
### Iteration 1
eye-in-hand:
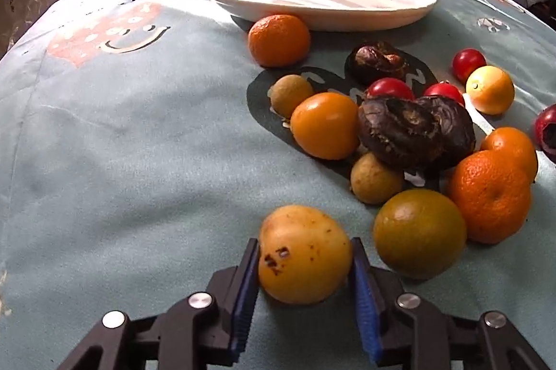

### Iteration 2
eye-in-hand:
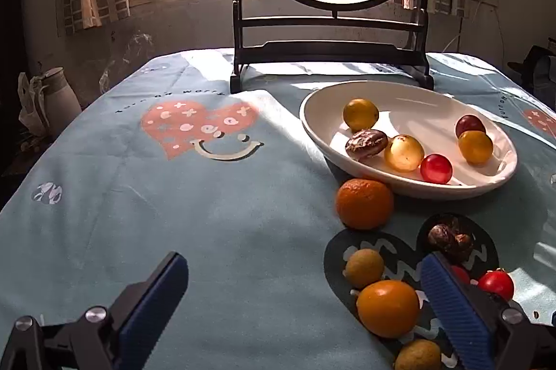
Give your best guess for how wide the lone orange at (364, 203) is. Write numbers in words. five centimetres

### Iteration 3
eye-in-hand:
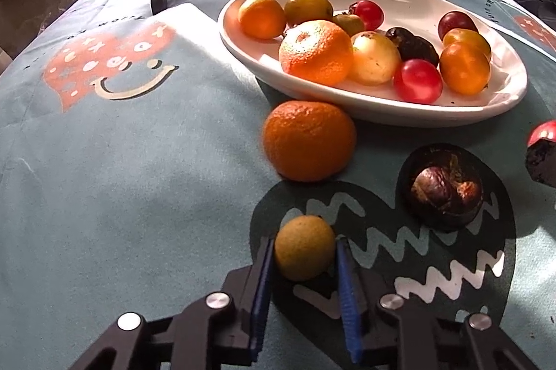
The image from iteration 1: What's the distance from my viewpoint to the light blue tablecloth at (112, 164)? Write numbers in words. fifteen centimetres
